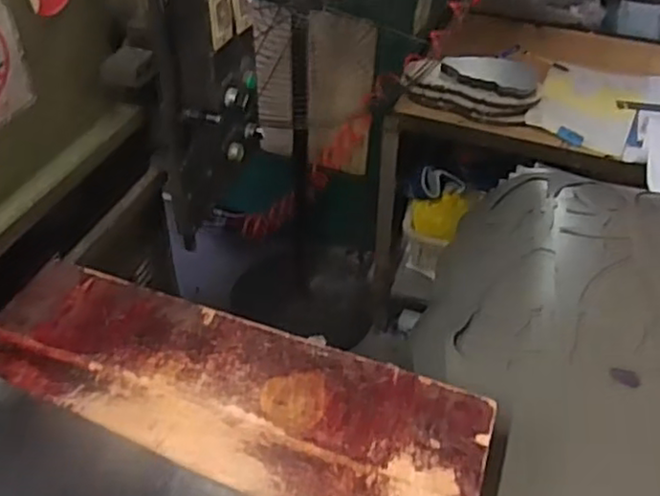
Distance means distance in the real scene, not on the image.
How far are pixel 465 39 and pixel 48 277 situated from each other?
1.228 m

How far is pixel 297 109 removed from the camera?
1537 millimetres

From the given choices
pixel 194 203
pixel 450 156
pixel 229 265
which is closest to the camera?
pixel 194 203

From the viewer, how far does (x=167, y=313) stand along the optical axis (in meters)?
0.731

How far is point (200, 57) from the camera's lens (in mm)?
910

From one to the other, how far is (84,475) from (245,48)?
66.4 centimetres

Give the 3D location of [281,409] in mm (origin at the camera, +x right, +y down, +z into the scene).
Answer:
(-47, 154, 655)

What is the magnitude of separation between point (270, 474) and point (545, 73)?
4.202 feet

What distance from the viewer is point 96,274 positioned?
77.3 centimetres

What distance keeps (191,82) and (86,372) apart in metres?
0.426

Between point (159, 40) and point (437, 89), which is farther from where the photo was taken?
point (437, 89)

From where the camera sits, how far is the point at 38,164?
740mm

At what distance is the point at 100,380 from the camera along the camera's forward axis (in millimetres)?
669

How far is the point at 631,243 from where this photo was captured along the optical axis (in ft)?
3.033

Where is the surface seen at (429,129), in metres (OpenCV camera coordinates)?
(0.276, -0.329, 1.838)

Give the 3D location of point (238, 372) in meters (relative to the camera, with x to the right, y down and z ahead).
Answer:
(-0.093, 0.124, 0.684)

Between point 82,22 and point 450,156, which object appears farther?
point 450,156

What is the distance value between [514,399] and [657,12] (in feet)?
4.516

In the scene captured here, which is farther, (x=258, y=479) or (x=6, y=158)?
(x=6, y=158)

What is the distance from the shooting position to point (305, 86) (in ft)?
4.928

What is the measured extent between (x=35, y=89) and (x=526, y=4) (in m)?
1.364

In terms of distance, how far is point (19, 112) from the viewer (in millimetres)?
690

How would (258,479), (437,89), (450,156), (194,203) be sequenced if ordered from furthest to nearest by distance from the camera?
(450,156), (437,89), (194,203), (258,479)
